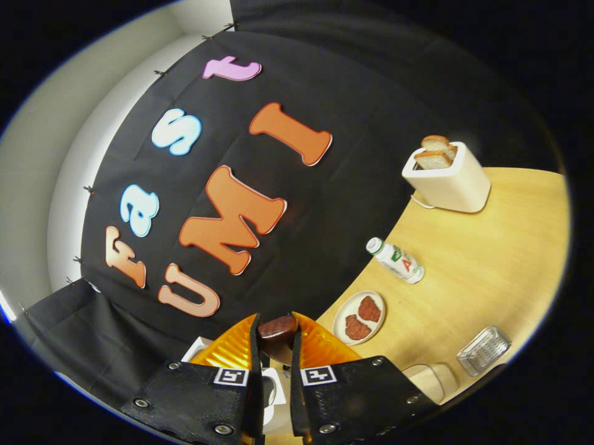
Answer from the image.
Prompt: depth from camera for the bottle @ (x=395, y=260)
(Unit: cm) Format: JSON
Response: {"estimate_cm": 39.4}

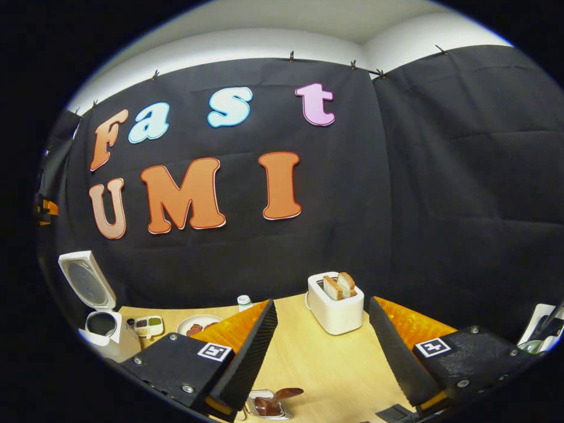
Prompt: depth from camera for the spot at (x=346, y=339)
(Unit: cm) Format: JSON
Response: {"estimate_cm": 41.6}

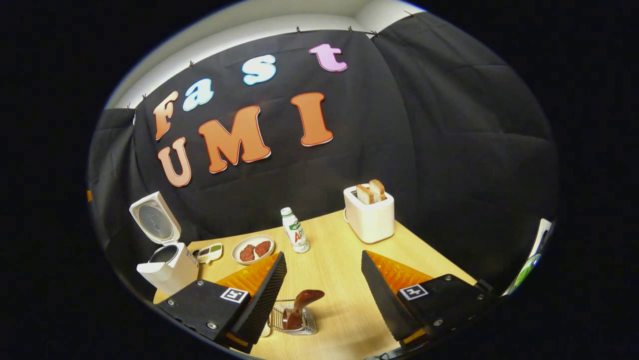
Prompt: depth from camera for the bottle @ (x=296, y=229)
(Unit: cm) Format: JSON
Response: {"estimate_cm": 47.7}

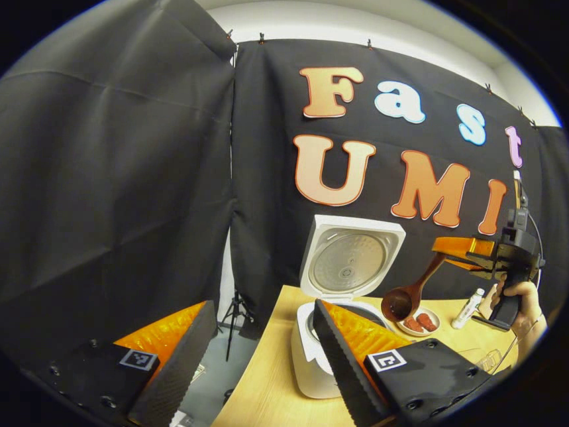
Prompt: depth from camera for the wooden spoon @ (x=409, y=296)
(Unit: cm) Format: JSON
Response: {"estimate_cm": 29.7}

